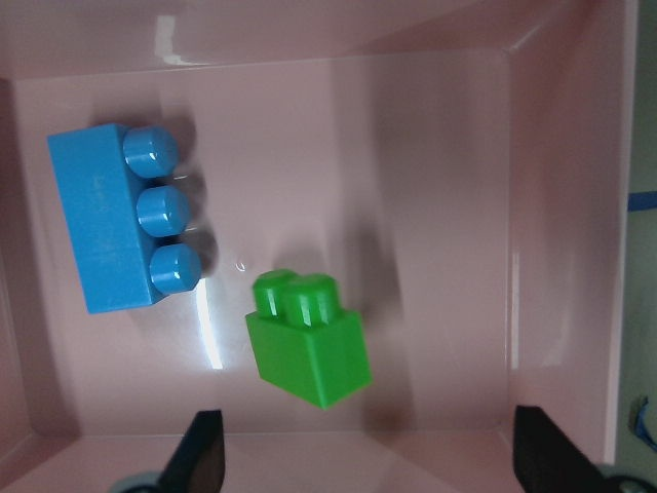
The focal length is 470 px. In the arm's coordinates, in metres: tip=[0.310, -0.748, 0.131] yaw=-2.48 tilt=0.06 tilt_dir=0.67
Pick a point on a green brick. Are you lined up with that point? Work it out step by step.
Green brick: pixel (308, 339)
Where the gripper would land: (365, 355)
Error right in the picture ≈ -0.025 m
Error up in the picture ≈ 0.012 m
Picture right, in the arm's axes = (cos(yaw), sin(yaw)) = (cos(-2.48), sin(-2.48)) = (-0.789, -0.614)
Picture up, in the arm's axes = (-sin(yaw), cos(yaw)) = (0.614, -0.789)
Move = error right · picture right + error up · picture up = -0.025 · (-0.789, -0.614) + 0.012 · (0.614, -0.789) = (0.027, 0.006) m
Goal = tip + move = (0.310, -0.748) + (0.027, 0.006) = (0.337, -0.742) m
Length of the move = √(0.027² + 0.006²) = 0.028 m
Lined up (within 0.02 m)? 0.028 ≥ 0.02, so no
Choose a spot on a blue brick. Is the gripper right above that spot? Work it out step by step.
Blue brick: pixel (112, 232)
Where the gripper would land: (365, 355)
Error right in the picture ≈ -0.130 m
Error up in the picture ≈ 0.058 m
Picture right, in the arm's axes = (cos(yaw), sin(yaw)) = (cos(-2.48), sin(-2.48)) = (-0.789, -0.614)
Picture up, in the arm's axes = (-sin(yaw), cos(yaw)) = (0.614, -0.789)
Move = error right · picture right + error up · picture up = -0.130 · (-0.789, -0.614) + 0.058 · (0.614, -0.789) = (0.138, 0.034) m
Goal = tip + move = (0.310, -0.748) + (0.138, 0.034) = (0.448, -0.714) m
Length of the move = √(0.138² + 0.034²) = 0.142 m
Lined up (within 0.02 m)? 0.142 ≥ 0.02, so no
